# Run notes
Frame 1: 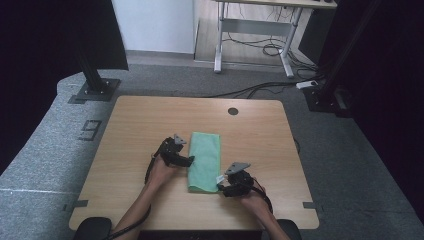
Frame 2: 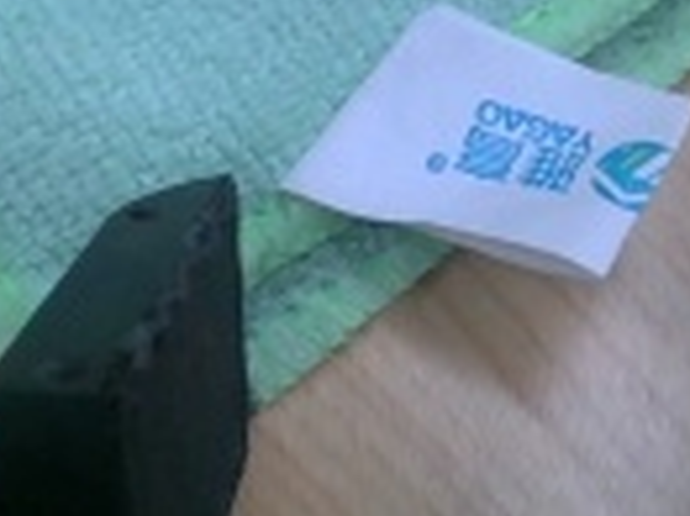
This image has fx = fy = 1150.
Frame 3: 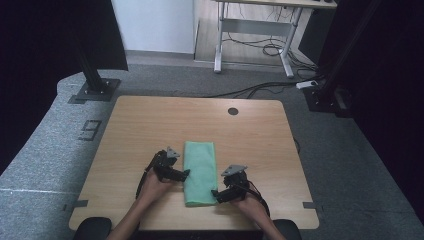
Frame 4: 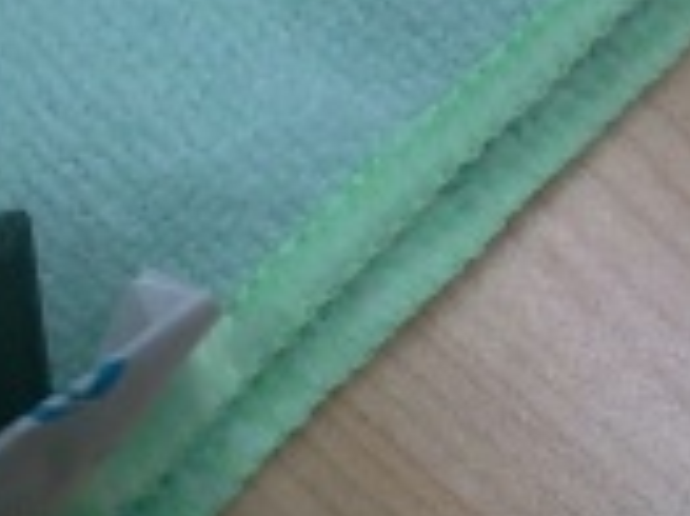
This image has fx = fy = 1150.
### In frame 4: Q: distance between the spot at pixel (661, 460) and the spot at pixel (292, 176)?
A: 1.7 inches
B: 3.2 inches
A

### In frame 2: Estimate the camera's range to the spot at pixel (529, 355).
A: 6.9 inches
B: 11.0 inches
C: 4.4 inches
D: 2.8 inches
C

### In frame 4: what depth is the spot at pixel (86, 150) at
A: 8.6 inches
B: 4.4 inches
B

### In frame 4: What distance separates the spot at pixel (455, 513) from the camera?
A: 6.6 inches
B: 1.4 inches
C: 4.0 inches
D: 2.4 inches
C

